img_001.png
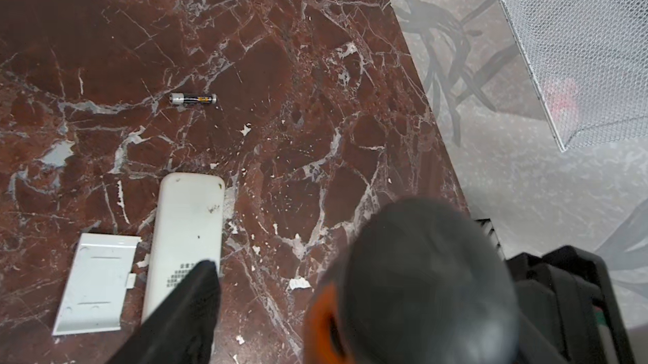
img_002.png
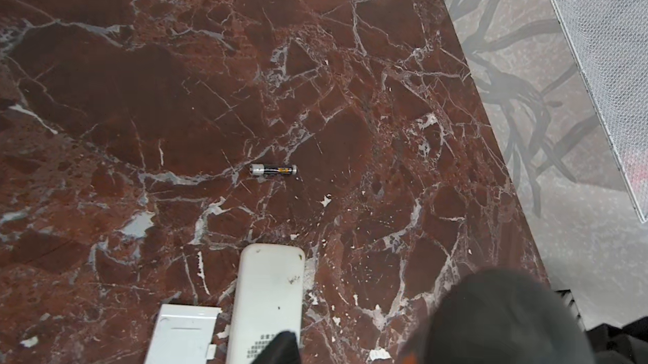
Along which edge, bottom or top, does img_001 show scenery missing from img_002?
bottom
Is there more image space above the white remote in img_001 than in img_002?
no
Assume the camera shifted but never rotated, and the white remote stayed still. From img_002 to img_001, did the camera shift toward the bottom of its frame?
yes
